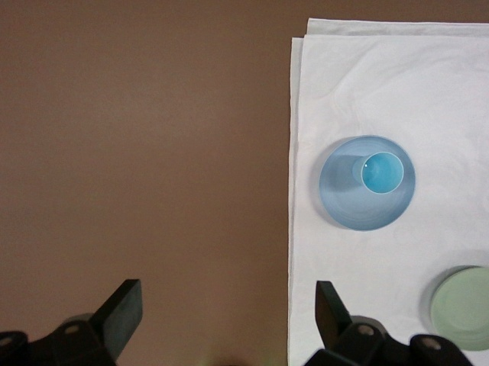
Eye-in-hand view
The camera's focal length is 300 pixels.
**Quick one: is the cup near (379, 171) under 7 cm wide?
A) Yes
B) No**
B) No

